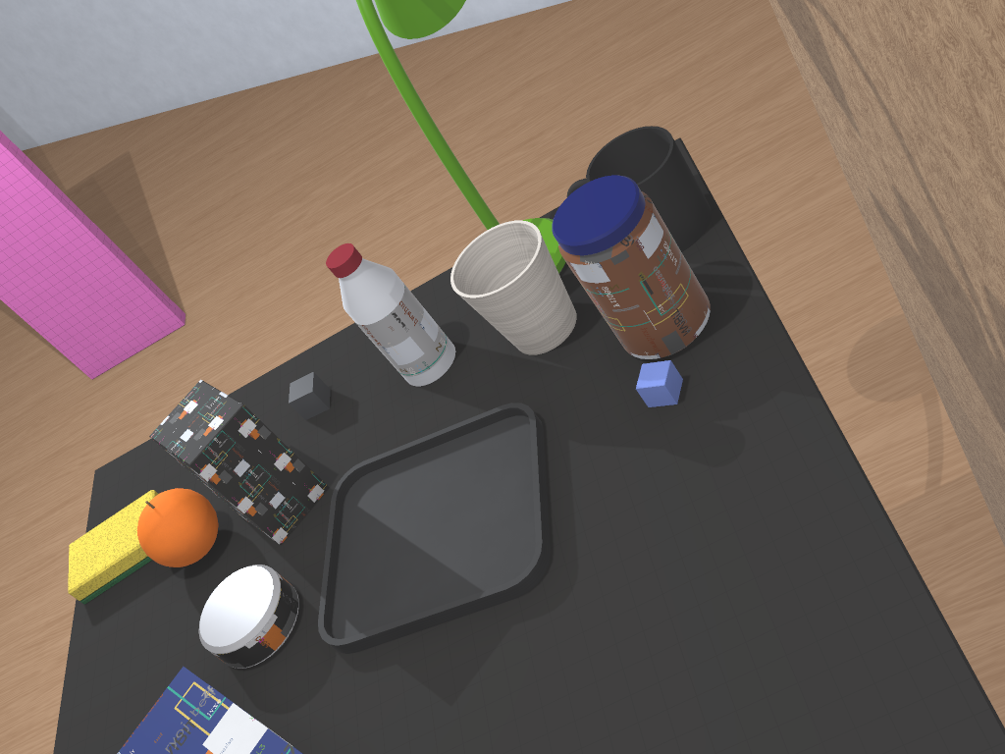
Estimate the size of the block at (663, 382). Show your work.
Real size ≈ 3.8 cm
Endpoints: (636, 386), (682, 381)
Size in the image = √((682 − 636)² + (386 − 381)²) = 46 px
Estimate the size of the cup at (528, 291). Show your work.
Real size ≈ 12.1 cm
Endpoints: (475, 238), (570, 333)
Size in the image = √((570 − 475)² + (333 − 238)²) = 134 px
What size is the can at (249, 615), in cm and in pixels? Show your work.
Real size ≈ 8.2 cm
Endpoints: (218, 657), (279, 575)
Size in the image = √((279 − 218)² + (657 − 575)²) = 102 px
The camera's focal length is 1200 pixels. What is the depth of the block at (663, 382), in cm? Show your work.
Depth = focal length × real size ÷ size in the image = 1200 × 3.8 ÷ 46 = 99.1 cm
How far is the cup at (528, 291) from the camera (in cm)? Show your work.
Depth = focal length × real size ÷ size in the image = 1200 × 12.1 ÷ 134 = 108.4 cm
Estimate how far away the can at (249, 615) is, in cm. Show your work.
Depth = focal length × real size ÷ size in the image = 1200 × 8.2 ÷ 102 = 96.5 cm
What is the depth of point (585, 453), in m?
0.970
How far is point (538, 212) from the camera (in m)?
2.926
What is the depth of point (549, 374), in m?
1.055
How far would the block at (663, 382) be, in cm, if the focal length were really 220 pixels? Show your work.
Depth = focal length × real size ÷ size in the image = 220 × 3.8 ÷ 46 = 18.2 cm
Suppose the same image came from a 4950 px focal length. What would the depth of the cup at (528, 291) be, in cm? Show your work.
Depth = focal length × real size ÷ size in the image = 4950 × 12.1 ÷ 134 = 447.0 cm
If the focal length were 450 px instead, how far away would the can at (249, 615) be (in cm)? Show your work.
Depth = focal length × real size ÷ size in the image = 450 × 8.2 ÷ 102 = 36.2 cm
